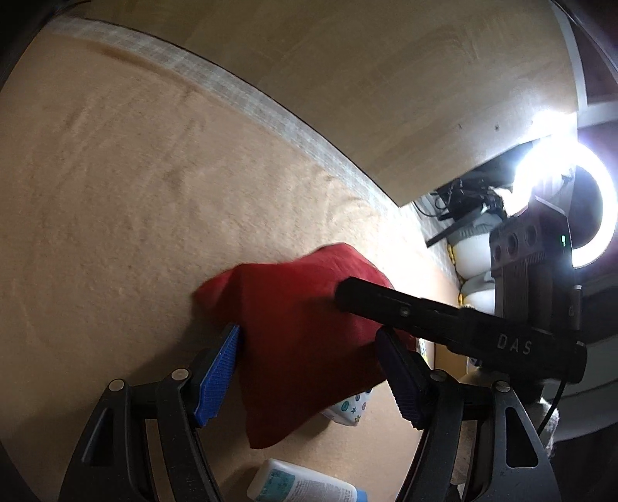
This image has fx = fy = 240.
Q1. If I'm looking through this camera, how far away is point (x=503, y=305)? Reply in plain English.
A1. From the lens, point (x=503, y=305) is about 13 centimetres away.

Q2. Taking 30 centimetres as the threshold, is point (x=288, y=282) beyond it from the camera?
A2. No.

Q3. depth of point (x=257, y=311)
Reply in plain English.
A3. From the look of it, point (x=257, y=311) is 12 centimetres from the camera.

